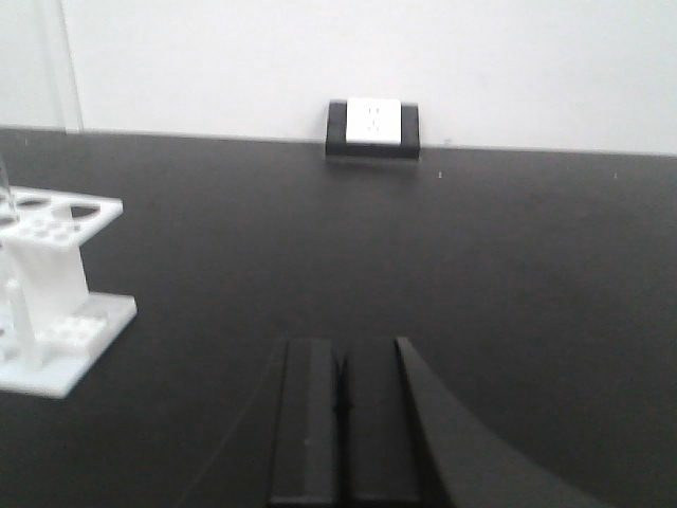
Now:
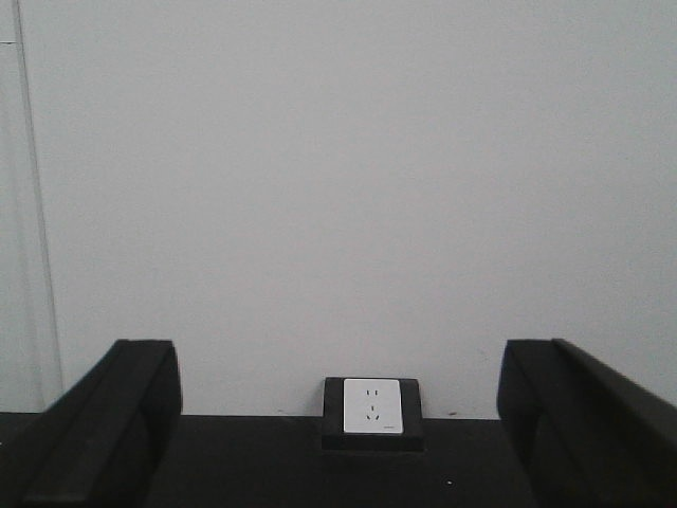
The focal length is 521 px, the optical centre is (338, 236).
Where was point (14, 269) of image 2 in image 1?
out of view
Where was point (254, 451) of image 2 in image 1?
[262, 155]
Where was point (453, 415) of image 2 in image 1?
[448, 141]
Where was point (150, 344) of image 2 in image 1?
on the gripper
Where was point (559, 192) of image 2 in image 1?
out of view
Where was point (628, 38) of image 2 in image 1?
out of view
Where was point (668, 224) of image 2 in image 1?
out of view
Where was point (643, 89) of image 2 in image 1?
out of view
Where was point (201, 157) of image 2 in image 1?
out of view
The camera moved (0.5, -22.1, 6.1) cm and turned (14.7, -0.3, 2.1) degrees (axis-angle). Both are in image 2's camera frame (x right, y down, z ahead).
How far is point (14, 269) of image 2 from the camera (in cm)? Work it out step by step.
Same point in image 1: out of view, so can't triangulate
Depth ≈ 80.9 cm
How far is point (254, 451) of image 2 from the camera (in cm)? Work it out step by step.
Same point in image 1: (262, 155)
Lens distortion: small
With the camera's turn undone = (262, 155) rotated by (-14.7, 0.3, -2.1) degrees = (265, 292)
Disparity in y = 292 − 451 = -159 px
Pixels from centre = 292 − 236 = 56 px
Depth = (focal length × move down − pixels from centre × move ahead) / disparity = (521 × (-22.1) − 56 × 6.1) / (-159) = (-11514.1 − 341.6) / (-159) = -11855.7 / (-159) = 74.6 cm
